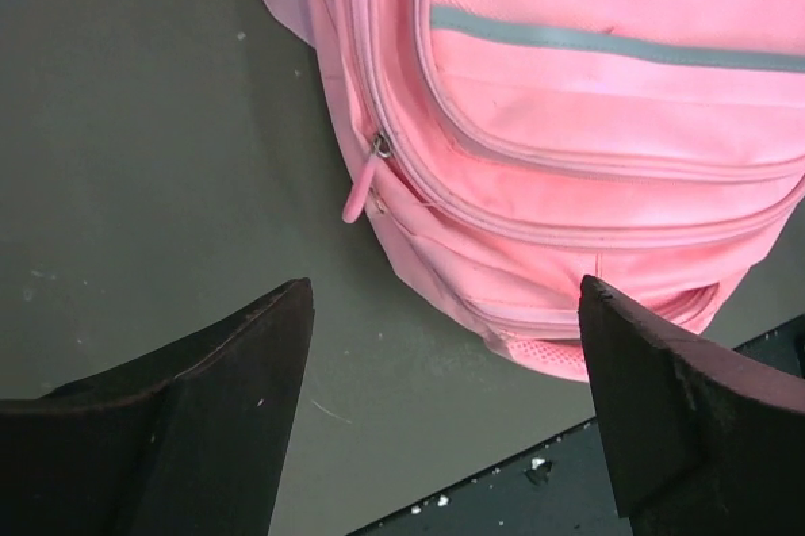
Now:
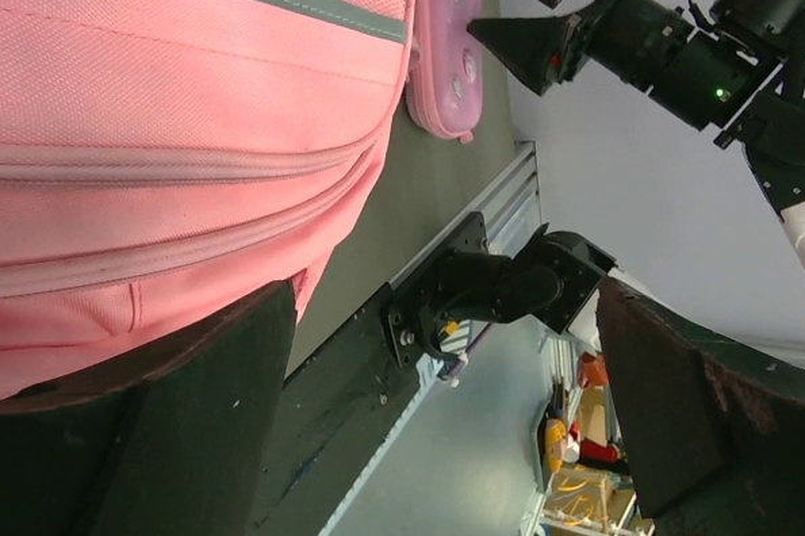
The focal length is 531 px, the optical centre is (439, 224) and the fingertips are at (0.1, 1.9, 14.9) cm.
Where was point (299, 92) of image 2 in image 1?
[737, 122]
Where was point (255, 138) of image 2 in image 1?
[702, 154]
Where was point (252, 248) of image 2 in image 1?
[679, 249]
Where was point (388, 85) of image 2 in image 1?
out of view
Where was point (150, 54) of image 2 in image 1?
[635, 105]
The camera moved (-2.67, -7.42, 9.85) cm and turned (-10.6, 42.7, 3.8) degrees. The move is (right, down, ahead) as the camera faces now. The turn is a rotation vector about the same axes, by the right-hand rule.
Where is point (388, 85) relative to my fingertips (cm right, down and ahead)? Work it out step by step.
Match in image 1: out of view, so can't triangulate
Estimated depth ~ 22.6 cm
Right of the camera = (x - centre x) * depth / focal length = (388 - 439) * 22.6 / 531 = -2.2 cm
Down from the camera = (y - centre y) * depth / focal length = (85 - 224) * 22.6 / 531 = -5.9 cm
Offset = (right, down, depth) - fingertips = (-2.2, -5.9, 22.6) - (0.1, 1.9, 14.9) = (-2.3, -7.8, 7.7) cm
Between the fingers? no
